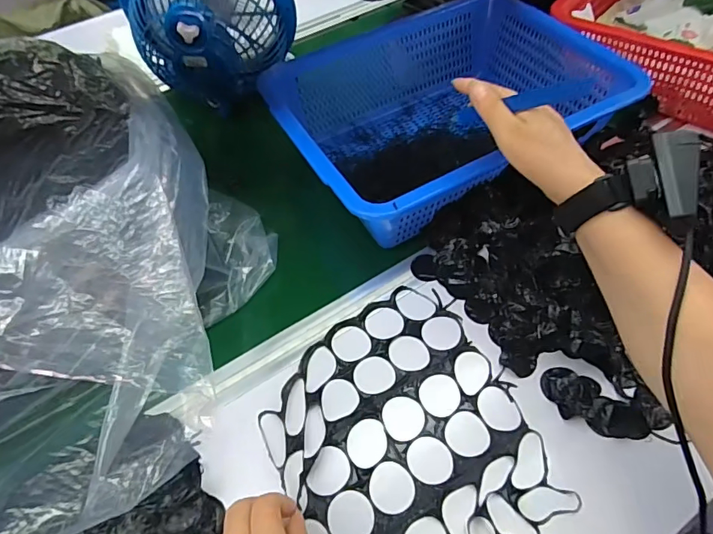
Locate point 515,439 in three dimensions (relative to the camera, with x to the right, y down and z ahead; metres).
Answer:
(0.142, 0.153, 0.431)

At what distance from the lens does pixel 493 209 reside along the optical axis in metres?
0.547

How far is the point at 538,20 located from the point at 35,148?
2.017 ft

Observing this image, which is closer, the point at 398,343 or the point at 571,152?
the point at 571,152

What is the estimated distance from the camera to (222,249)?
54.6 centimetres

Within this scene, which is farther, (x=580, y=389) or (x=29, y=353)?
(x=580, y=389)

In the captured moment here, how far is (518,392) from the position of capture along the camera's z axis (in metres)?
0.454

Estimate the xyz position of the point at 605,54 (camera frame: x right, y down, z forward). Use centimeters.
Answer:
(30.4, -25.9, 56.8)

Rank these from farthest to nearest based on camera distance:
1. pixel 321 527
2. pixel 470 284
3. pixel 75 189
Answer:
pixel 470 284 > pixel 321 527 > pixel 75 189

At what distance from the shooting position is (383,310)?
1.679 feet

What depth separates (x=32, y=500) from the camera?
35.0cm

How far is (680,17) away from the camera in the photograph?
2.171 ft

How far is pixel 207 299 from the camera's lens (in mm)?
519

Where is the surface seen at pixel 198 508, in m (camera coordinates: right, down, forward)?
(-0.131, 0.201, 0.409)

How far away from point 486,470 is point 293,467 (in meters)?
0.168

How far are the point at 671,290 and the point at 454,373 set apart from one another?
0.210m

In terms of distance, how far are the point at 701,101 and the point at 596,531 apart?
0.532 m

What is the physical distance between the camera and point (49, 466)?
1.215ft

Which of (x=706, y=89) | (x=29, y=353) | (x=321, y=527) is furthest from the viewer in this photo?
(x=706, y=89)

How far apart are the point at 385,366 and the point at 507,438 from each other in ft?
0.418

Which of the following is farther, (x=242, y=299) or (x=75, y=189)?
(x=242, y=299)

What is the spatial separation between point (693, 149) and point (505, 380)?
251 mm

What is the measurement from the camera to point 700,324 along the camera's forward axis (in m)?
0.308
